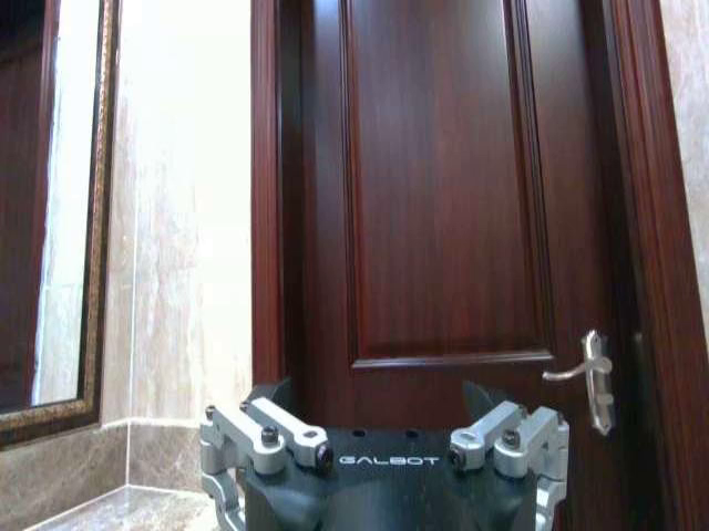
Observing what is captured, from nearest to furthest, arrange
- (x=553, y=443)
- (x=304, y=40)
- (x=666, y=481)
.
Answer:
(x=553, y=443), (x=666, y=481), (x=304, y=40)

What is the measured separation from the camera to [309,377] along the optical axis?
89.2 cm

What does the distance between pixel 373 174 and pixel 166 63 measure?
0.657 metres

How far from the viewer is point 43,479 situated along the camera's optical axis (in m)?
0.741

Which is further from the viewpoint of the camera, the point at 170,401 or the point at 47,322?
the point at 47,322

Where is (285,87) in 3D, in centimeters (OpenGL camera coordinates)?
(-18.7, 34.1, -90.9)

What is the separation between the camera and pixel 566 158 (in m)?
0.749

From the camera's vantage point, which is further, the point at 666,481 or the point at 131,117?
the point at 131,117

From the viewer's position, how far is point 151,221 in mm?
981

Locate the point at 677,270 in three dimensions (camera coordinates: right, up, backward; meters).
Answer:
(0.512, -0.003, -0.577)

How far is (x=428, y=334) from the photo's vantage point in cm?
81.3

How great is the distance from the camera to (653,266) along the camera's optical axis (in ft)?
1.951

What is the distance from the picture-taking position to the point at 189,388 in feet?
2.921

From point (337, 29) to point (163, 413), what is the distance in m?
0.874

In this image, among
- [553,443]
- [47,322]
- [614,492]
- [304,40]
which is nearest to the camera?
[553,443]

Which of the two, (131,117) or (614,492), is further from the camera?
(131,117)

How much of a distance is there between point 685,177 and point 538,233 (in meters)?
0.236

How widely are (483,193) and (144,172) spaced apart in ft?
2.967

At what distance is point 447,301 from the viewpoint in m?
0.806

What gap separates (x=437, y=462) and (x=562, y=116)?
807 millimetres

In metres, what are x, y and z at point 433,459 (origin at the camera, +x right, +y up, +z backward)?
(0.026, -0.050, -0.124)

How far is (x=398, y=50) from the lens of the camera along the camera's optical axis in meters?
0.903

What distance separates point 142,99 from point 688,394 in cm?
133.7
